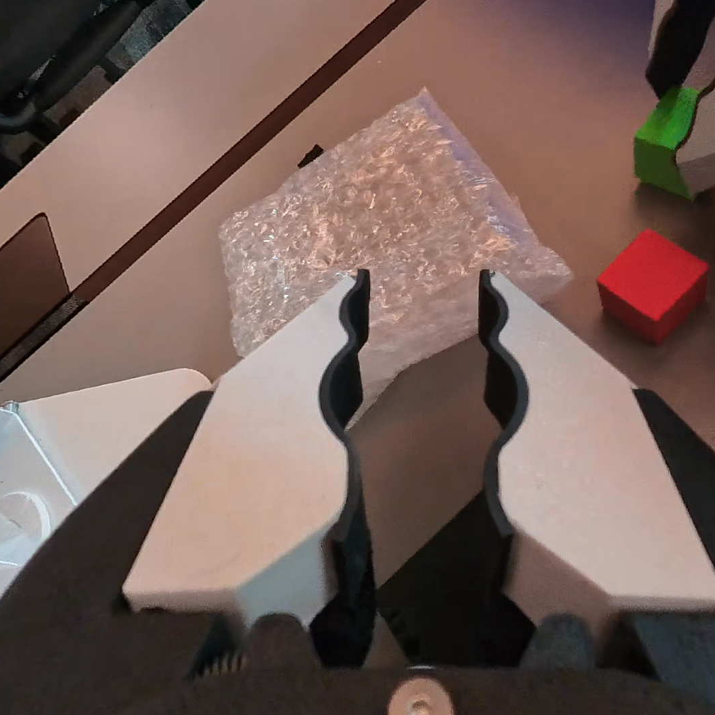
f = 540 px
Tell me how far into the scene the bubble-wrap bag located at (381, 227) sits, measured from the camera.
A. 14.9 centimeters B. 22.0 centimeters C. 32.3 centimeters
B
Compute the depth difference, pixel (467, 215) minus the red cube located at (651, 283).
A. 3.1 centimeters B. 1.4 centimeters
A
Distance of the brown table located at (479, 24) from the lens?
A. 45.4 centimeters B. 27.3 centimeters
B
Pixel (586, 298) — depth?
A. 19.8 centimeters B. 5.3 centimeters C. 10.2 centimeters D. 38.3 centimeters
A
